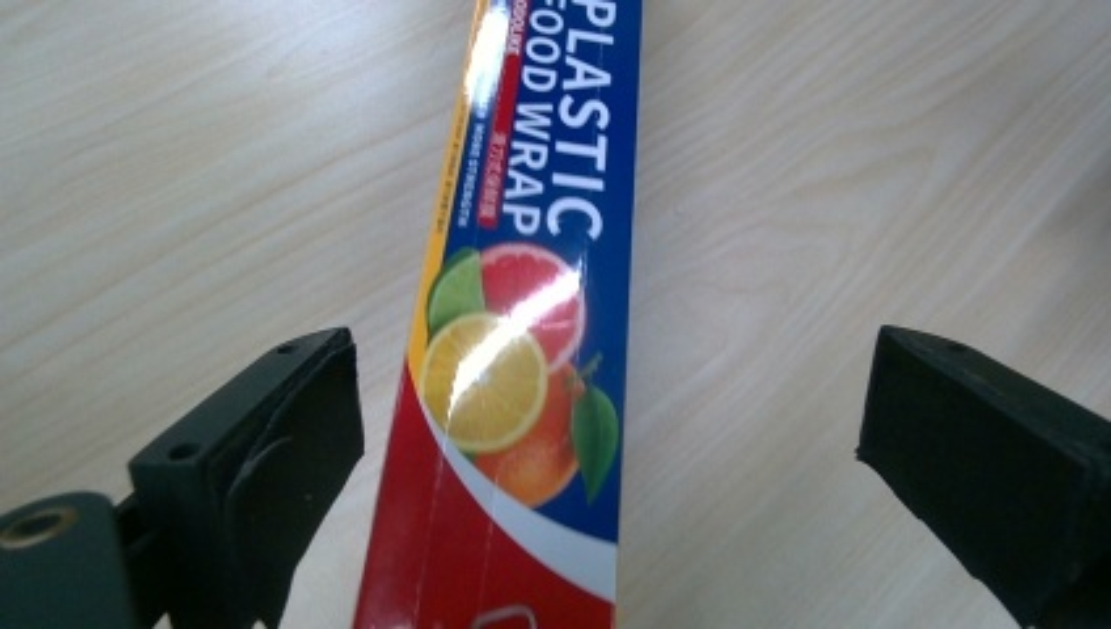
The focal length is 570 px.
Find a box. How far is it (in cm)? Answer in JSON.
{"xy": [491, 556], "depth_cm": 10.9}
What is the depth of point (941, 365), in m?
0.08
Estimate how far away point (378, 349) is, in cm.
18.0
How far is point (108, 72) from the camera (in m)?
0.21
